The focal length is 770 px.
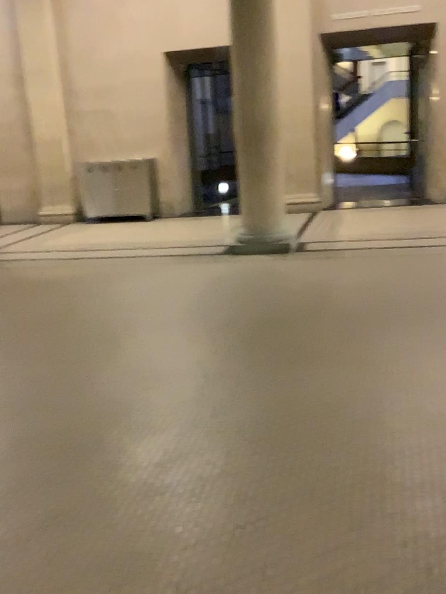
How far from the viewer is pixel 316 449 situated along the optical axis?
3.63 meters

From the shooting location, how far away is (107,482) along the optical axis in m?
3.41

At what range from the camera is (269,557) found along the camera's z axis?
2.75m

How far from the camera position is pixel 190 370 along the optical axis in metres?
4.87

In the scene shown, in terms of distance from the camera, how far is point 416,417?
392 centimetres

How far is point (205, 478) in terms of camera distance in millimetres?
3397

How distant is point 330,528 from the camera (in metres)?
2.92

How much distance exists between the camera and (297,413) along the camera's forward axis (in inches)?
160

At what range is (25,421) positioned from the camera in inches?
165
